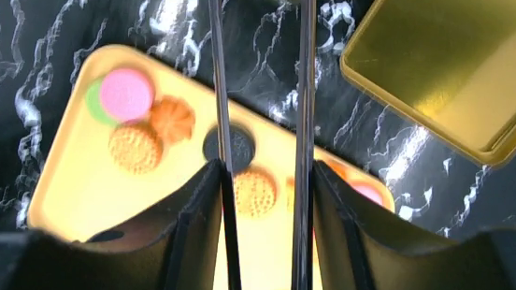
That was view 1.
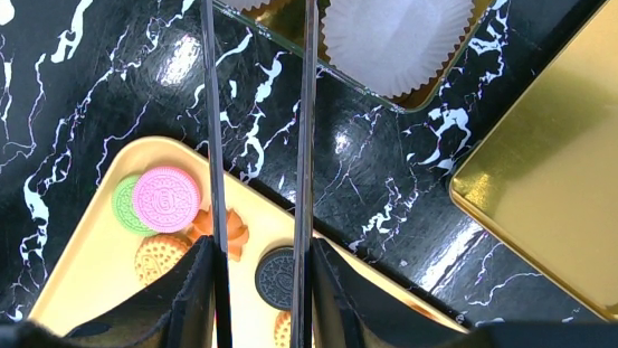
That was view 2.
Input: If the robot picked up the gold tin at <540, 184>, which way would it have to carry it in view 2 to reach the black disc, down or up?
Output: down
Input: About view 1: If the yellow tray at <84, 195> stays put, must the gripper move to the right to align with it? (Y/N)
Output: N
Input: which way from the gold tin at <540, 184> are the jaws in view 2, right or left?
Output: left
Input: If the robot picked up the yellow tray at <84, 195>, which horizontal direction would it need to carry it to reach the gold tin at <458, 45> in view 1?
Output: right
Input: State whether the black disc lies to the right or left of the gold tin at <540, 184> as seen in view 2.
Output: left
